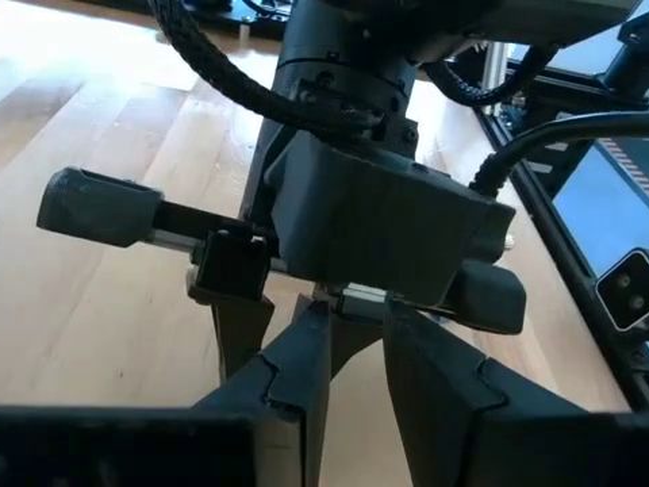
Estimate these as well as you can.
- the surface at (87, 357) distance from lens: 8.6 in
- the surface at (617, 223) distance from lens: 79.6 in
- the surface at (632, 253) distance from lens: 11.9 in
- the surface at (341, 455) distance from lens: 8.3 in
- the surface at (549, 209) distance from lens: 16.4 in
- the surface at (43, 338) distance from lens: 8.6 in
